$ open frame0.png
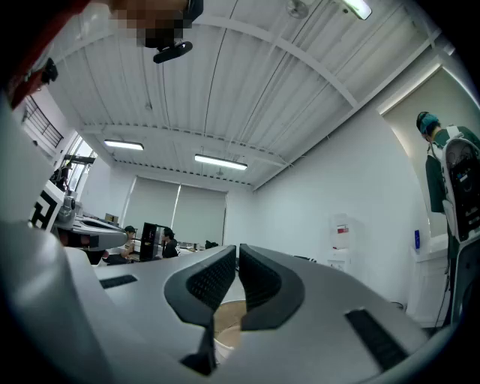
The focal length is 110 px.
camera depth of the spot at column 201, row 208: 3.69 meters
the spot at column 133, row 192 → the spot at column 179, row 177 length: 1.74 meters
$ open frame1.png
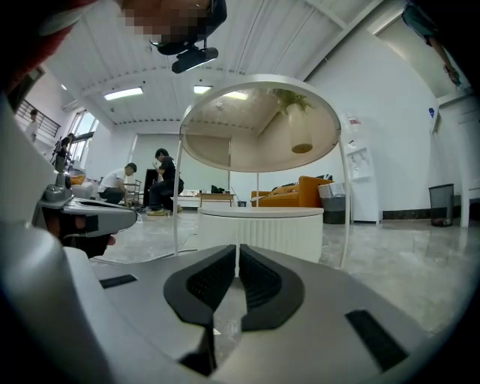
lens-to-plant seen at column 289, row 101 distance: 0.20 meters
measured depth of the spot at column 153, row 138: 3.10 meters
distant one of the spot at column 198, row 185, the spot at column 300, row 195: the spot at column 198, row 185
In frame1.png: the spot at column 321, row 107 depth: 0.19 meters
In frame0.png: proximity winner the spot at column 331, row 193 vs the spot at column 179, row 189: the spot at column 331, row 193
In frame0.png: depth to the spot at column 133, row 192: 3.06 meters
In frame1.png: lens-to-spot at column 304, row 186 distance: 1.21 meters
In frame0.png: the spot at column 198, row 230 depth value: 3.44 meters
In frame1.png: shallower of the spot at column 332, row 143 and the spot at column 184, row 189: the spot at column 332, row 143
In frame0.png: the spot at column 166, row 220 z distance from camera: 3.22 meters
